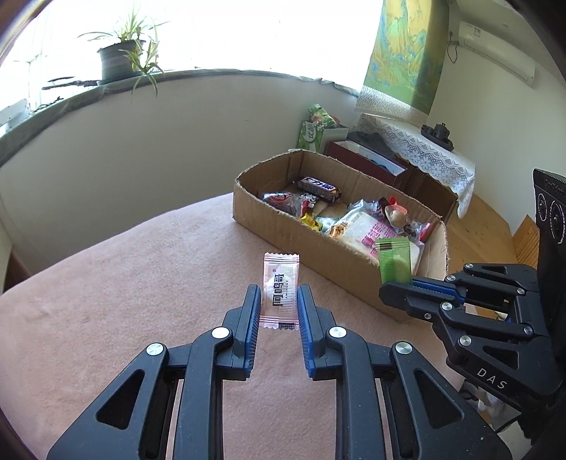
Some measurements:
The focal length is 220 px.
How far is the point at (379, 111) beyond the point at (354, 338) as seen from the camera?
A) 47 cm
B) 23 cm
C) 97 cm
C
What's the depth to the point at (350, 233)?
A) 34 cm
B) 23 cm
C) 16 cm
B
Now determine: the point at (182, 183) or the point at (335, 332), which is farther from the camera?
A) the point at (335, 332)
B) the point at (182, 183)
B
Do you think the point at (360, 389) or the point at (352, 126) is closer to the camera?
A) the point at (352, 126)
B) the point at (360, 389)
B
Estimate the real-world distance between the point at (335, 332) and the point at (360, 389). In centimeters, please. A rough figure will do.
3 cm
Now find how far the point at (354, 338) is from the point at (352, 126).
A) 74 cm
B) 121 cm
B
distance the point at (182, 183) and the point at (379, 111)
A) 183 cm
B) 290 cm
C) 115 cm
C
